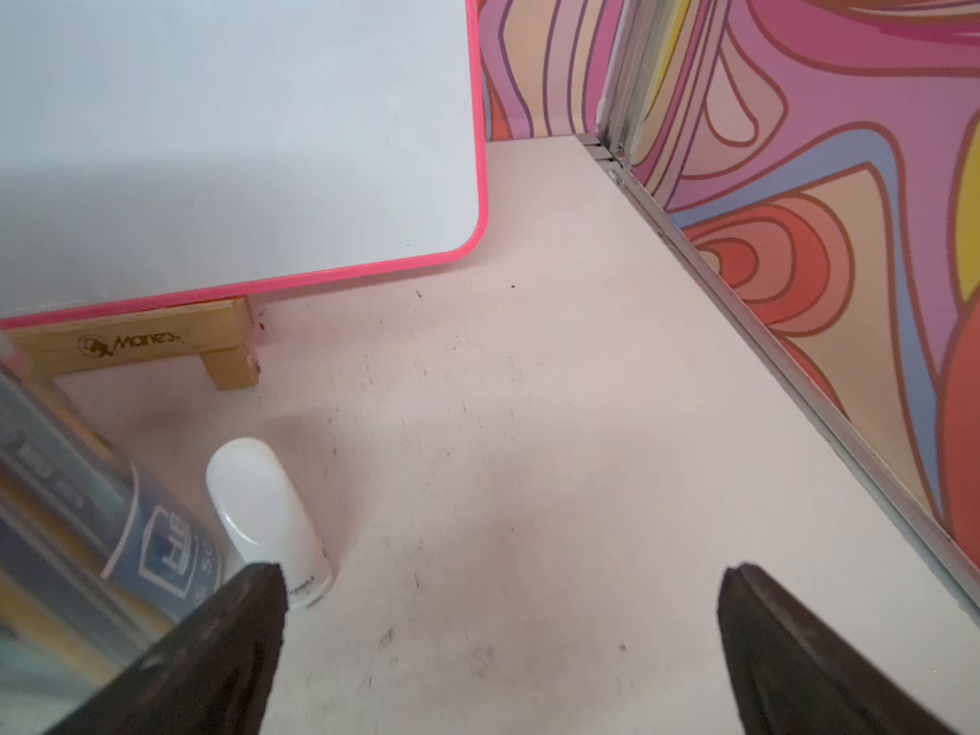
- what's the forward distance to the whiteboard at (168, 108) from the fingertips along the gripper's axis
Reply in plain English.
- The approach-axis offset between the TCP and the whiteboard at (168, 108) is 140 mm.
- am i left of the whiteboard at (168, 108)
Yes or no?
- no
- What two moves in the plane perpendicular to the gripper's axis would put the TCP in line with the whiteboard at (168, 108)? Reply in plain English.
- To center the whiteboard at (168, 108) on the tool axis, the gripper moves 145 mm left and 83 mm up.
